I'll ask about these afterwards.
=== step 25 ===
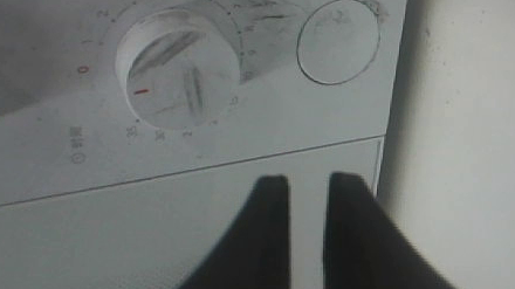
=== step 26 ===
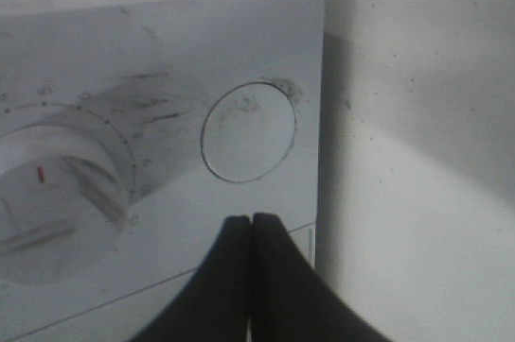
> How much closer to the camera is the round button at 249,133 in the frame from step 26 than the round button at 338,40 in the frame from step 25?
6.7 cm
